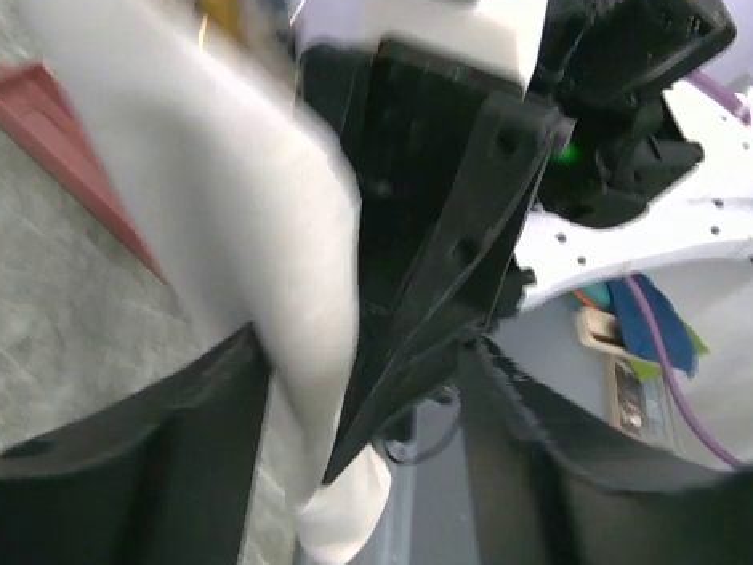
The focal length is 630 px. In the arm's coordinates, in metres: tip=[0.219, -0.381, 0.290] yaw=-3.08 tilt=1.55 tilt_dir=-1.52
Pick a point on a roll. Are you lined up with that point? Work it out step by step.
Roll: at (231, 196)
Going straight down, the gripper lands at: (37, 549)
Error right in the picture ~ -0.047 m (measured in the arm's xy plane; from this camera angle, the point appears right of the landing spot)
Error up in the picture ~ 0.000 m
Picture right, in the arm's axes = (cos(yaw), sin(yaw)) = (cos(-3.08), sin(-3.08)) = (-0.998, -0.062)
Picture up, in the arm's axes = (-sin(yaw), cos(yaw)) = (0.062, -0.998)
Move = error right * picture right + error up * picture up = -0.047 * (-0.998, -0.062) + 0.000 * (0.062, -0.998) = (0.047, 0.003) m
New position = tip + move = (0.219, -0.381) + (0.047, 0.003) = (0.266, -0.378) m
Length of the move = sqrt(0.047**2 + 0.003**2) = 0.047 m
Lined up (within 0.02 m)? 0.047 >= 0.02, so no
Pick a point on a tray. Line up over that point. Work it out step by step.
Tray: at (55, 148)
Going straight down, the gripper lands at: (37, 549)
Error right in the picture ~ -0.074 m (measured in the arm's xy plane; from this camera angle, the point appears right of the landing spot)
Error up in the picture ~ 0.231 m
Picture right, in the arm's axes = (cos(yaw), sin(yaw)) = (cos(-3.08), sin(-3.08)) = (-0.998, -0.062)
Picture up, in the arm's axes = (-sin(yaw), cos(yaw)) = (0.062, -0.998)
Move = error right * picture right + error up * picture up = -0.074 * (-0.998, -0.062) + 0.231 * (0.062, -0.998) = (0.088, -0.226) m
New position = tip + move = (0.219, -0.381) + (0.088, -0.226) = (0.307, -0.607) m
Length of the move = sqrt(0.088**2 + (-0.226)**2) = 0.243 m
Lined up before the move (within 0.02 m)? 0.243 >= 0.02, so no
